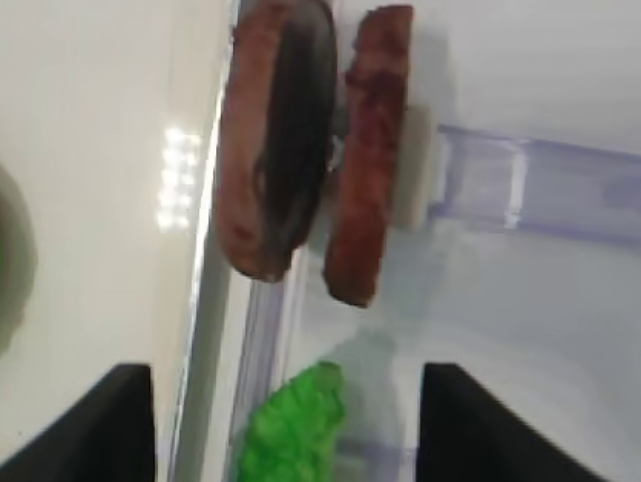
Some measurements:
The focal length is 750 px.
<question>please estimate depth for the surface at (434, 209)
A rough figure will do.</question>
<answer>It's roughly 0.28 m from the lens.</answer>
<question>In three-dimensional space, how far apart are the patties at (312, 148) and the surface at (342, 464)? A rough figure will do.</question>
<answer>That's roughly 0.13 m.</answer>
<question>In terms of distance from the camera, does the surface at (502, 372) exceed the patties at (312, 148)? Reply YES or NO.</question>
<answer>YES.</answer>
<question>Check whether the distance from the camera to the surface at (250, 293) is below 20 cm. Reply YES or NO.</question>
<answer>NO.</answer>
